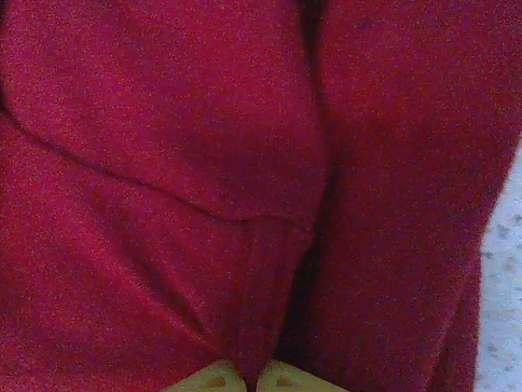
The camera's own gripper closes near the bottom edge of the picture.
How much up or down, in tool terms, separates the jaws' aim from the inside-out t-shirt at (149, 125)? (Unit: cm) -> up by 4.8 centimeters
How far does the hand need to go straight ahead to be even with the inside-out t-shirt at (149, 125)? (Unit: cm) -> ~3.8 centimeters
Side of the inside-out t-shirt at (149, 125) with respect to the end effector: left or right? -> left
